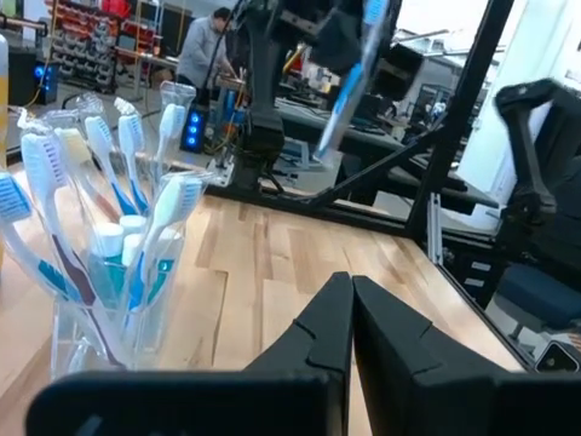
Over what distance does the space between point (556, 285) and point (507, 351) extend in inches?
40.83

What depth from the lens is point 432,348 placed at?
63 mm

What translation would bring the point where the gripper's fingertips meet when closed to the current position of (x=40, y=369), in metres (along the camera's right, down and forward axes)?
(-0.182, 0.080, 0.158)

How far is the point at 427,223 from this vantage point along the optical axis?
2.151 ft

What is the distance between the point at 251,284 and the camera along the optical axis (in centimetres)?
42.2

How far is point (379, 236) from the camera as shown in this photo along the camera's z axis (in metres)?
0.65

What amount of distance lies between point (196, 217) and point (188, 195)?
1.158ft

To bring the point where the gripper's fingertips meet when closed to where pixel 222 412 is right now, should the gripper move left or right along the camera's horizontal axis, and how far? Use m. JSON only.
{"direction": "left", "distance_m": 0.023}

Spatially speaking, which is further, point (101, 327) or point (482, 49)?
point (482, 49)

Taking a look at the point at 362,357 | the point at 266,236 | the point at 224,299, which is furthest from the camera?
the point at 266,236

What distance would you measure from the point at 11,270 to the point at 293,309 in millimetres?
251

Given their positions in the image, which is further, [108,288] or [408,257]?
[408,257]

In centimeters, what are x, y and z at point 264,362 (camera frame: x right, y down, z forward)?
(-0.4, 2.2, 6.0)

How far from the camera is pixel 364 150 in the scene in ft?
2.94

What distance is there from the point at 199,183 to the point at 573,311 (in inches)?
51.29

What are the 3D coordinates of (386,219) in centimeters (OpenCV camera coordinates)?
(17.4, 0.3, 69.6)

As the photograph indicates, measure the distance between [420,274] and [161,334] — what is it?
1.216 feet

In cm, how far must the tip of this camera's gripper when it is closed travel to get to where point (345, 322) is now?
3.5

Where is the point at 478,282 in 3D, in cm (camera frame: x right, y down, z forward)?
(35.3, 12.1, 70.9)

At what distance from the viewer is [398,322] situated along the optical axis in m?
0.07

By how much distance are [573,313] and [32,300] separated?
1.32 metres

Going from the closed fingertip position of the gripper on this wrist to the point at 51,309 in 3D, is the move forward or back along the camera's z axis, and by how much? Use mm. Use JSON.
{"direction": "forward", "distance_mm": 209}

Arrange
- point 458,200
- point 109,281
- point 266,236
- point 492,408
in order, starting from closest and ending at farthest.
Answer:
point 492,408 → point 109,281 → point 266,236 → point 458,200

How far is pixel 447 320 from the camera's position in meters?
0.45

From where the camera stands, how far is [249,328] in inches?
14.02

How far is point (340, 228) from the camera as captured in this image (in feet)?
2.09

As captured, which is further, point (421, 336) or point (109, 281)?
point (109, 281)
